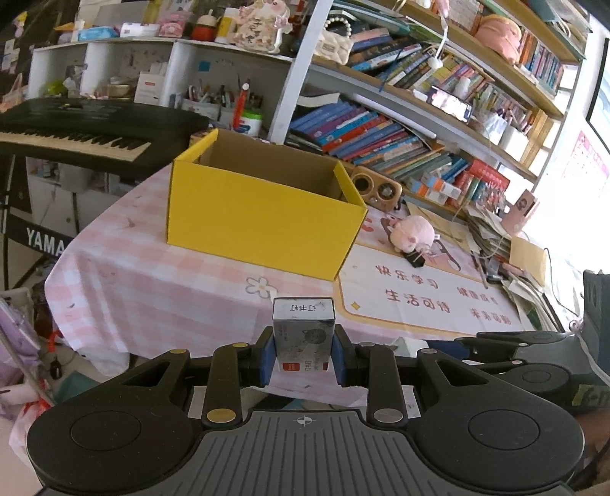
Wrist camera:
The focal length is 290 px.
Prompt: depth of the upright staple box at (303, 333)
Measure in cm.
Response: about 12.0 centimetres

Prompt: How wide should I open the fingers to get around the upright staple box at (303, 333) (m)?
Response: about 0.026 metres

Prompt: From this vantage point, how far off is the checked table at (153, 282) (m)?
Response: about 0.300 metres

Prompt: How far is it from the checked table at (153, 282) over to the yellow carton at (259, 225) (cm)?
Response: about 14.6 centimetres

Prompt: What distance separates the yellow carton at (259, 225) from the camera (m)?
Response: about 0.334 metres

